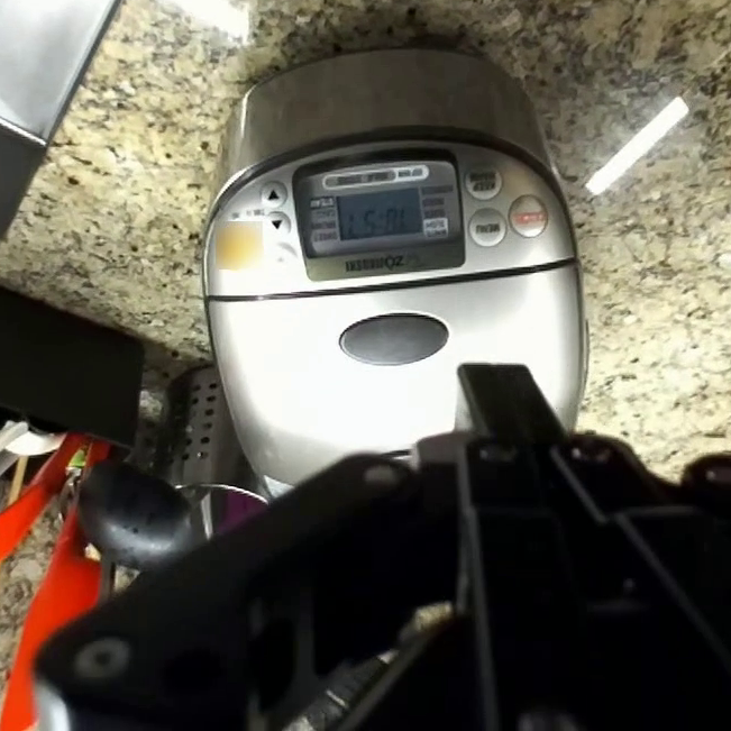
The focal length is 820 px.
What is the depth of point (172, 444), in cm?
69.0
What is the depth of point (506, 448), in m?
0.130
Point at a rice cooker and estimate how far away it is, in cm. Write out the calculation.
Pixel: (393, 268)
Edges: (204, 293), (568, 217)
Apparent span = sqrt((568 - 204)^2 + (293 - 217)^2) = 372 px
Actual span: about 20.1 cm
Distance = focal length * actual span / apparent span = 820 * 20.1 / 372 = 44.3 cm
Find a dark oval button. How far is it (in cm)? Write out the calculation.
Pixel: (398, 339)
Edges: (340, 344), (446, 335)
Apparent span = sqrt((446 - 340)^2 + (344 - 335)^2) = 106 px
Actual span: about 5.8 cm
Distance = focal length * actual span / apparent span = 820 * 5.8 / 106 = 44.9 cm
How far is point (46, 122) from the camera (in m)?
0.573
